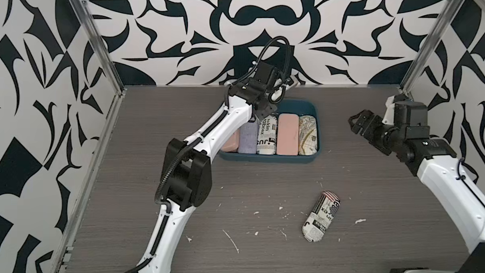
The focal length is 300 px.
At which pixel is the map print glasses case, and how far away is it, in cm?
(308, 127), 101.5 cm
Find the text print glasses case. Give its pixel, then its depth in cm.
(266, 139), 98.4 cm
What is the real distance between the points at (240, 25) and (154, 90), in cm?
45.4
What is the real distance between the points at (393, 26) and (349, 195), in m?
0.61
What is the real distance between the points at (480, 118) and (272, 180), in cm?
63.9
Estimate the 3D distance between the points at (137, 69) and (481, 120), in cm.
118.2
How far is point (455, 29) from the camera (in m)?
1.00
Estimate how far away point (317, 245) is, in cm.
85.7
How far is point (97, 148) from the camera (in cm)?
110.3
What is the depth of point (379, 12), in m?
1.04
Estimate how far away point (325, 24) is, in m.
1.06
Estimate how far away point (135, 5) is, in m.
1.00
